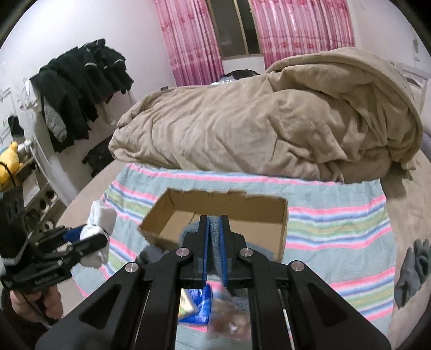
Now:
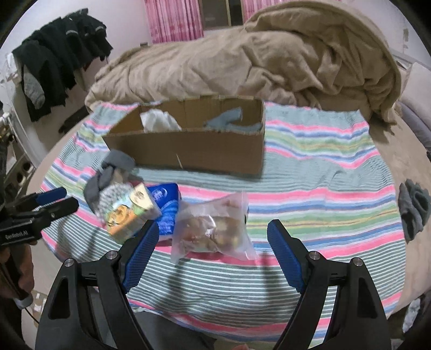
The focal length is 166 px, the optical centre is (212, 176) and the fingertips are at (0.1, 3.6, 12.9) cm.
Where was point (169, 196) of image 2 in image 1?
[204, 296]
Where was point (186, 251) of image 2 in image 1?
[216, 334]
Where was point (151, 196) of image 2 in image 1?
[190, 298]
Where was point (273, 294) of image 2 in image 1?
out of view
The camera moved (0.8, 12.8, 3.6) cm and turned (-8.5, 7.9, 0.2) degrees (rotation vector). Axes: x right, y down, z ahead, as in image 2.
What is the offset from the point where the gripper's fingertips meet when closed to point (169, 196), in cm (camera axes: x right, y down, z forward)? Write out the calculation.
In image 1: (204, 296)
Lens distortion: too large to triangulate
Depth ≈ 19.1 cm
Right of the camera ≈ -5.2 cm
Down from the camera ≈ 2.4 cm
From the fingertips = (right, down, depth) - fingertips = (-5.2, 2.4, 19.1) - (0.1, 3.6, 12.9) = (-5.3, -1.2, 6.2) cm
Between the fingers? no
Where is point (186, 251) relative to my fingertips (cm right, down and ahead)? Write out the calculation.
In image 1: (216, 334)
Lens distortion: too large to triangulate
Depth ≈ 15.3 cm
Right of the camera ≈ -2.6 cm
Down from the camera ≈ 7.5 cm
From the fingertips = (right, down, depth) - fingertips = (-2.6, 7.5, 15.3) - (0.1, 3.6, 12.9) = (-2.7, 3.9, 2.4) cm
Between the fingers? no
